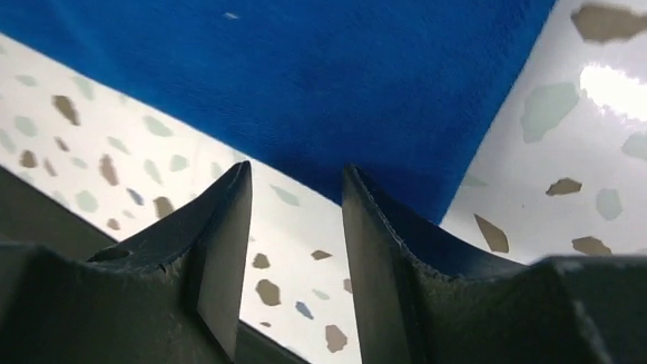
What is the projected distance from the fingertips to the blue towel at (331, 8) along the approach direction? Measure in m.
0.037 m
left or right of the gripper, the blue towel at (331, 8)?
Right
